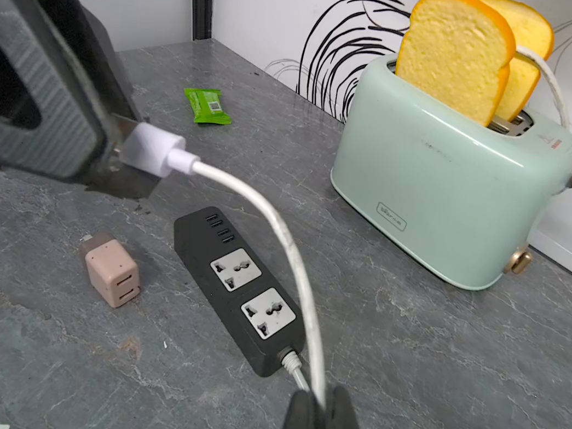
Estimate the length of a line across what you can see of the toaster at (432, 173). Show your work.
Real size ≈ 21.2 cm
Edge pixels: (342, 137), (540, 216)
Apparent size = √((540 − 342)² + (216 − 137)²) = 213 px
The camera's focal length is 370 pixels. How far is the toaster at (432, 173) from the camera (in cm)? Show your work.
Distance from the camera = focal length × real size ÷ apparent size = 370 × 21.2 ÷ 213 = 36.8 cm
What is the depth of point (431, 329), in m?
0.362
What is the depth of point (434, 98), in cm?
34.8
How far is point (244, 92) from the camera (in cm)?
62.7
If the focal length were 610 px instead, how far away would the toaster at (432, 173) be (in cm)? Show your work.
Distance from the camera = focal length × real size ÷ apparent size = 610 × 21.2 ÷ 213 = 60.7 cm
